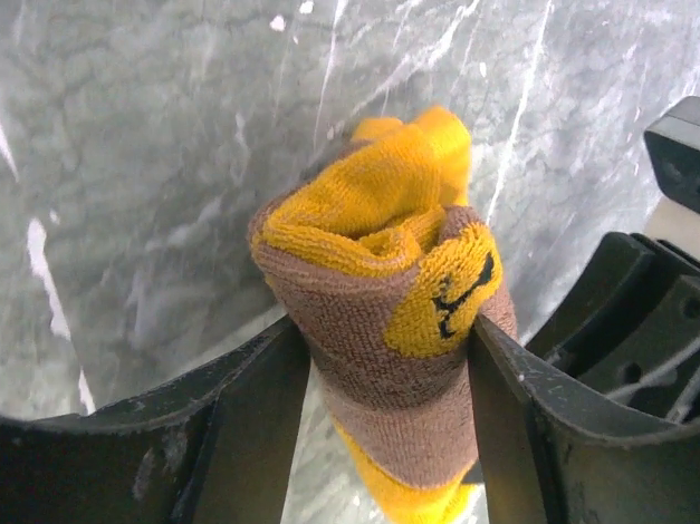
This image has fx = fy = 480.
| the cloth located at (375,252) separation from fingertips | 3.5 cm |
